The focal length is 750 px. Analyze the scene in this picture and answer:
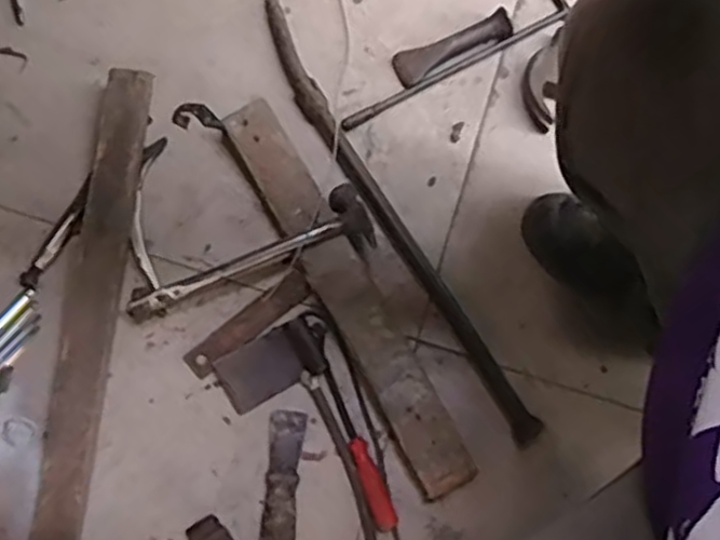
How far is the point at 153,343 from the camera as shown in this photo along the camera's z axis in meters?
0.779

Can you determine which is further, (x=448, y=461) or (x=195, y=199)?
(x=195, y=199)

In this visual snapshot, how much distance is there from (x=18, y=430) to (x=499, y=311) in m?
0.516

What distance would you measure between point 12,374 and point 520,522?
54.3 cm

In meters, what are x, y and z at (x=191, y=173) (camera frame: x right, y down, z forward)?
(-0.188, -0.108, 0.829)

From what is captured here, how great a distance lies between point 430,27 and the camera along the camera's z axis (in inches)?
34.50

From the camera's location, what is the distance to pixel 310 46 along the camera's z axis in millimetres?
866

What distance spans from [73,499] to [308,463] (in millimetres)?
231

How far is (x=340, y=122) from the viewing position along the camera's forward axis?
83.6 centimetres

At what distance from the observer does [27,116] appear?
84.1 cm

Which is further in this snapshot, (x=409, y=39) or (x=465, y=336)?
(x=409, y=39)

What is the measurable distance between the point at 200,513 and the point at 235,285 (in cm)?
23.5

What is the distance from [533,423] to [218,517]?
33.2 cm

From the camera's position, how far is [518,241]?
2.712 feet

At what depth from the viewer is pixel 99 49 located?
85.6cm

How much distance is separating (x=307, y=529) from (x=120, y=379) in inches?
9.57

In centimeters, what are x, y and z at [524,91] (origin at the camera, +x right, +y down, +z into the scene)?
(18.8, -20.5, 86.7)

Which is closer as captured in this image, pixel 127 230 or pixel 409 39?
pixel 127 230

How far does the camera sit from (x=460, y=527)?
29.72 inches

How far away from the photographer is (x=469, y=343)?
78.9cm

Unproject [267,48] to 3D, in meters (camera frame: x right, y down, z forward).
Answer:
(-0.108, -0.257, 0.865)
